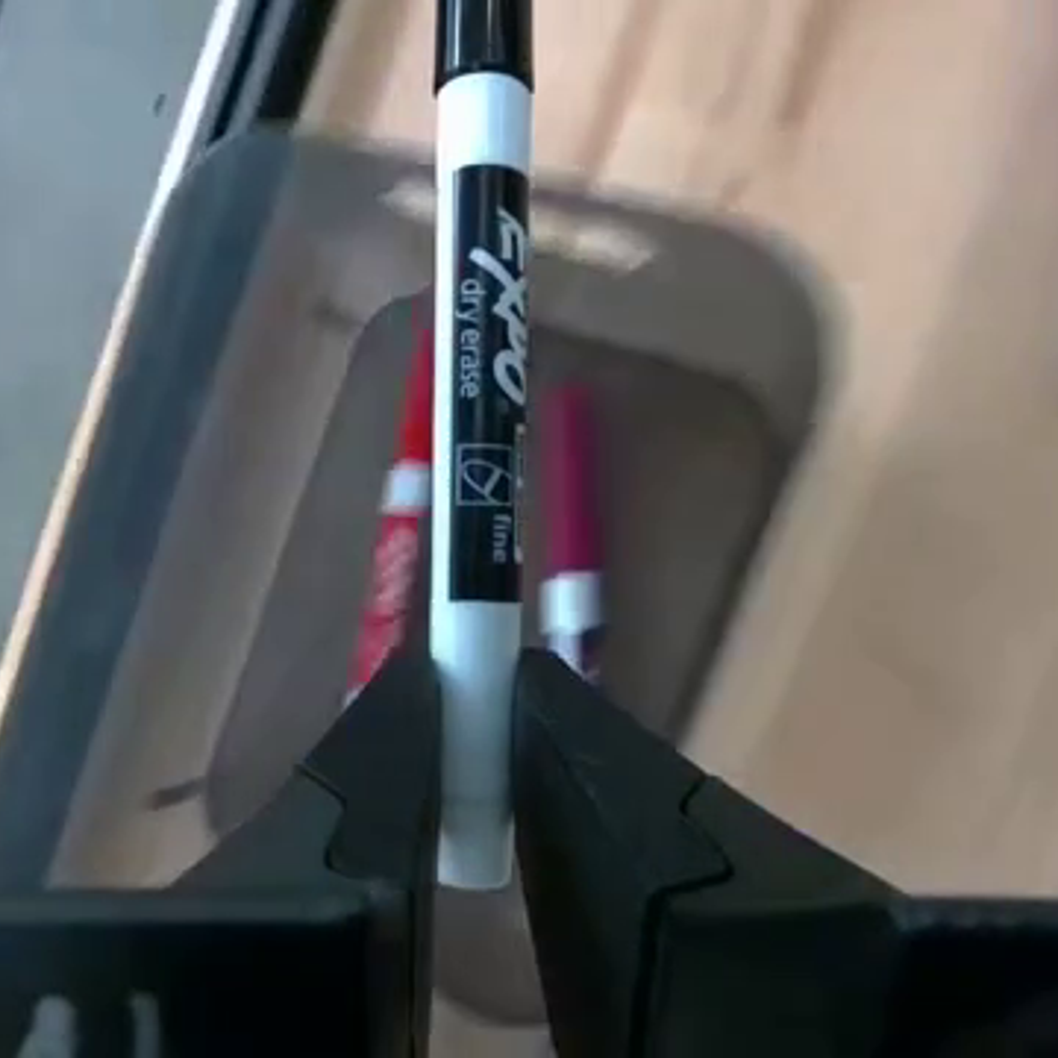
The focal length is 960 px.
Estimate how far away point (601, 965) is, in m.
0.071
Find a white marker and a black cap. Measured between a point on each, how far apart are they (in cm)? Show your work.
White marker: at (483, 236), depth ≈ 10.3 cm
Black cap: at (474, 45), depth ≈ 10.6 cm
Difference across the image ≈ 2.2 cm
Depth difference = 10.6 − 10.3 = 0.3 cm
Total distance = √(difference across the image² + depth difference²) = √(2.2² + 0.3²) = 2.2 cm
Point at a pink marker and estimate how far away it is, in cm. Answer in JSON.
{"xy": [574, 556], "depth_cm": 23.7}
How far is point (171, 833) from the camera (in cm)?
28.6
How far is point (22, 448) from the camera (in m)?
1.538
